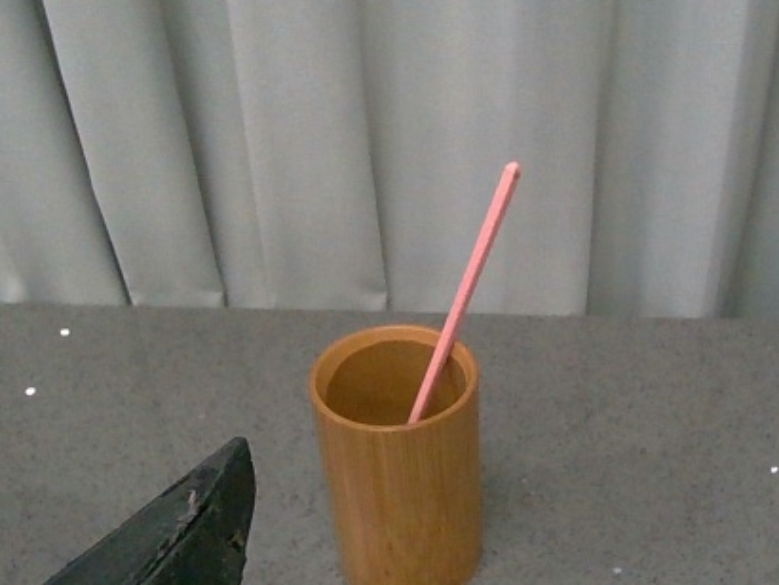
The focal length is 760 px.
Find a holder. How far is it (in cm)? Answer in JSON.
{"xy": [398, 470], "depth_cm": 34.5}
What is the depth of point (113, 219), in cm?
60.0
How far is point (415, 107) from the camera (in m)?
0.58
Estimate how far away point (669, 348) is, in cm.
60.2
